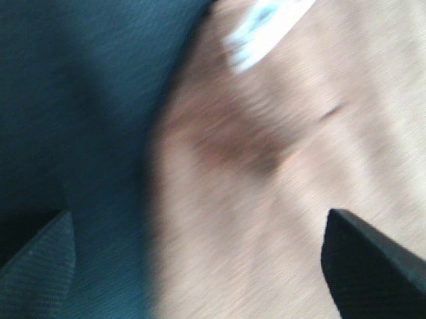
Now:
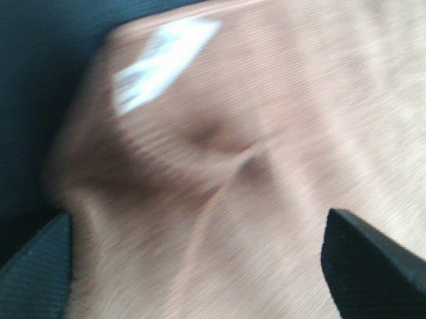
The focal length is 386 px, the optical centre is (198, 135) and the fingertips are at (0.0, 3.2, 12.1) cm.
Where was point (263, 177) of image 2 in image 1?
[328, 147]
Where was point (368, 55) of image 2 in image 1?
[421, 41]
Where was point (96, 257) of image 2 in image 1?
[180, 209]
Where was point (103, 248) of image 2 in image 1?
[186, 202]
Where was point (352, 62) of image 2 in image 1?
[407, 47]
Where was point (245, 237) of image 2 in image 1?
[310, 201]
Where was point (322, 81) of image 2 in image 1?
[382, 63]
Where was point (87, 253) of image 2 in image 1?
[172, 206]
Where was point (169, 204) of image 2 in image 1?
[248, 166]
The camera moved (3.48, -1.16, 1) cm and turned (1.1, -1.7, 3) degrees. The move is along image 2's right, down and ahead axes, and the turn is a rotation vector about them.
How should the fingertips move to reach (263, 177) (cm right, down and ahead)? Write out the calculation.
Same point in image 1: (328, 147)
Lens distortion: small
With the camera's turn undone = (328, 147) rotated by (-1.1, 1.7, -3) degrees = (342, 147)
Shift in x = 342 − 263 = 79 px
Pixels from centre = 342 − 198 = 144 px
Depth = (focal length × move right − pixels from centre × move ahead) ÷ shift = (386 × 3.48 − 144 × 1) ÷ 79 = (1343.28 − 144) ÷ 79 = 1199.28 ÷ 79 = 15.2 cm
Right of the camera = (x − centre x) × depth ÷ focal length = (263 − 198) × 15.2 ÷ 386 = 2.6 cm
Down from the camera = (y − centre y) × depth ÷ focal length = (177 − 135) × 15.2 ÷ 386 = 1.7 cm
From the fingertips = (right, down, depth) − fingertips = (2.6, 1.7, 15.2) − (0.0, 3.2, 12.1) = (2.6, -1.5, 3.1) cm
Between the fingers? no
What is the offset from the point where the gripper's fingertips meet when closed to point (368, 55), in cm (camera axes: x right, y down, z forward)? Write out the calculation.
Same point in image 1: (421, 41)
Lens distortion: small
With the camera's turn undone = (421, 41) rotated by (-1.1, 1.7, -3) degrees = (430, 35)
Shift in x = 430 − 368 = 62 px
Pixels from centre = 430 − 198 = 232 px
Depth = (focal length × move right − pixels from centre × move ahead) ÷ shift = (386 × 3.48 − 232 × 1) ÷ 62 = (1343.28 − 232) ÷ 62 = 1111.28 ÷ 62 = 17.9 cm
Right of the camera = (x − centre x) × depth ÷ focal length = (368 − 198) × 17.9 ÷ 386 = 7.9 cm
Down from the camera = (y − centre y) × depth ÷ focal length = (55 − 135) × 17.9 ÷ 386 = -3.7 cm
From the fingertips = (right, down, depth) − fingertips = (7.9, -3.7, 17.9) − (0.0, 3.2, 12.1) = (7.9, -6.9, 5.8) cm
Between the fingers? no
